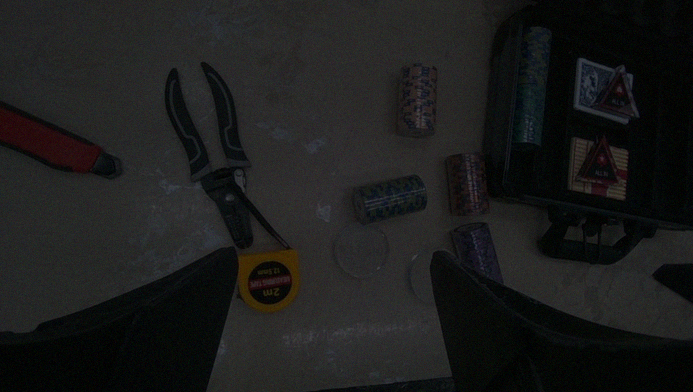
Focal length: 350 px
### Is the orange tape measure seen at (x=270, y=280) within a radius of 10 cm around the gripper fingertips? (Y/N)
N.

